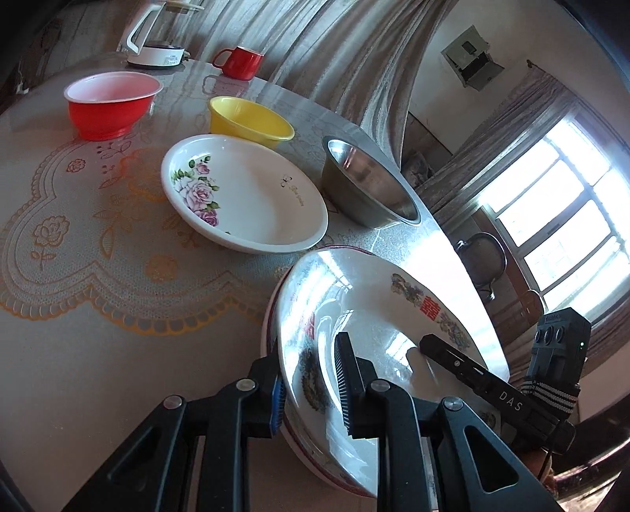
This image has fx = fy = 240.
The real-world distance between the white rose-print plate seen at <244, 193> and the yellow bowl seen at <252, 119> is approximately 15.2 centimeters.
The picture puts the white rose-print plate seen at <244, 193> at a depth of 20.9 centimeters.
Checking the yellow bowl seen at <252, 119> against the spot at <436, 258>, the farther from the camera turns out to be the spot at <436, 258>.
Depth-wise, the spot at <457, 195> exceeds the spot at <138, 138> by 183.0 centimeters.
distance from the spot at <221, 76> to the spot at <347, 250> is roughly 55.9 centimeters
Out of the spot at <221, 76> and the spot at <169, 147>, the one further from the camera is the spot at <221, 76>.
The camera depth at the spot at <246, 206> is 20.0 centimeters.
Straight-line distance, the spot at <246, 206> to the spot at <436, 258>: 36.8 centimeters.
